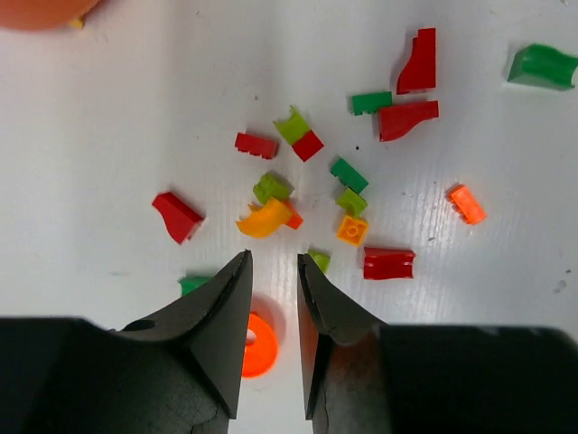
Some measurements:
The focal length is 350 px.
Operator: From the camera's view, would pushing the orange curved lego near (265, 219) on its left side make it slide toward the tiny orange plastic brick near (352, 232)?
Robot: yes
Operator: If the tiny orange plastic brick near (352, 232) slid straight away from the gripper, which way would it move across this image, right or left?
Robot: right
